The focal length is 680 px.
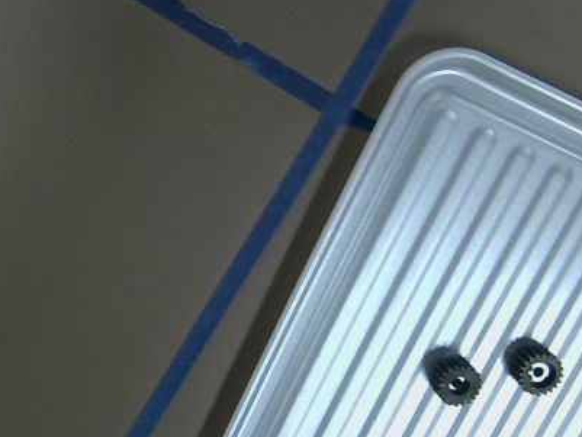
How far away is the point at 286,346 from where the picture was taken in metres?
0.31

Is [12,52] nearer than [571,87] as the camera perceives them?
Yes

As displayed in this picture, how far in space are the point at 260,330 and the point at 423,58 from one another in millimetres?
142

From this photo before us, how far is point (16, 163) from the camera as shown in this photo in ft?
0.95

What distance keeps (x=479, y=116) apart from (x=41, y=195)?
0.20 metres

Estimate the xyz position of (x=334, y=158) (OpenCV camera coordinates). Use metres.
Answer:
(0.019, -0.027, 0.305)

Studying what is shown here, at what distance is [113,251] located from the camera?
0.30m

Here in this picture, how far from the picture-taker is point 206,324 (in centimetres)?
31.2

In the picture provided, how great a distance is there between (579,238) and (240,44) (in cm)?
17.5

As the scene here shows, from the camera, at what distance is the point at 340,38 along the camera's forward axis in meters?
0.29

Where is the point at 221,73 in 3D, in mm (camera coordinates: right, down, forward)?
(-30, -63, 291)

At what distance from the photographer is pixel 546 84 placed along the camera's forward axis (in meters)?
0.30

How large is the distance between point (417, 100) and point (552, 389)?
0.505ft

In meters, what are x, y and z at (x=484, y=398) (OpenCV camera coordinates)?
(0.093, 0.087, 0.332)

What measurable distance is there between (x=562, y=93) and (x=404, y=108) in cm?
6.9

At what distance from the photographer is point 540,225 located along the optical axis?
311 millimetres

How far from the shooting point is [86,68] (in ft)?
0.94

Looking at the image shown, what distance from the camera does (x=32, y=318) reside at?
0.989ft

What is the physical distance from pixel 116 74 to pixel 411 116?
0.422 ft
